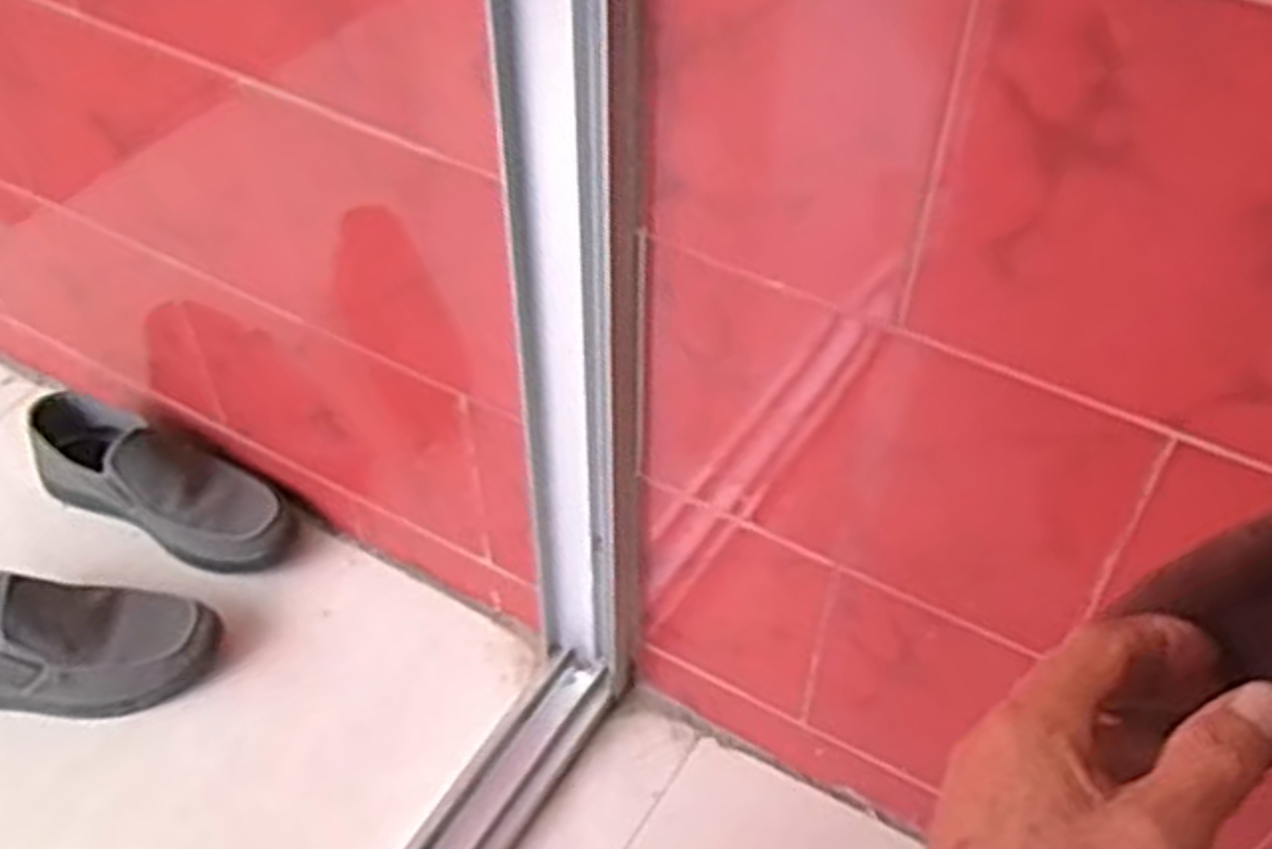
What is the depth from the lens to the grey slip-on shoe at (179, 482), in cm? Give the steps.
Edge pixels: (27, 418), (292, 548)
Actual span parallel to the image plane: about 27.2 cm
Apparent span = sqrt((292 - 27)^2 + (548 - 418)^2) = 295 px
Focal length: about 1230 px
Depth = focal length * actual span / apparent span = 1230 * 27.2 / 295 = 113.4 cm
